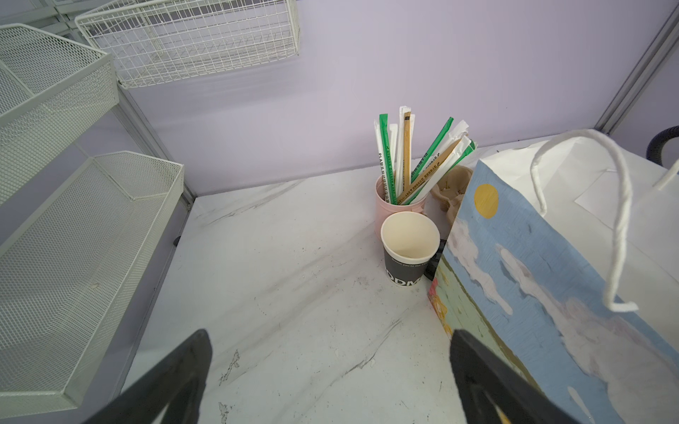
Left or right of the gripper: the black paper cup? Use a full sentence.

To bring the tool in line with the black paper cup, nudge it right.

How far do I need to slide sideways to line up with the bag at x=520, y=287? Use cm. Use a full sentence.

Measured sideways from the fingers, the position of the bag is 16.1 centimeters right.

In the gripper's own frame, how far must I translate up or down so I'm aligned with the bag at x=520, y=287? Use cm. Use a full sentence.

For the arm to point straight at the bag at x=520, y=287, its up/down shift in the gripper frame is 5.9 centimeters down.

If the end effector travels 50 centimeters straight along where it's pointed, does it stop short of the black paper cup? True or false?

False

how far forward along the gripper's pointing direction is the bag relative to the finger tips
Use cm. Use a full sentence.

The remaining forward travel before the fingers are even with the bag is 8.9 centimeters.

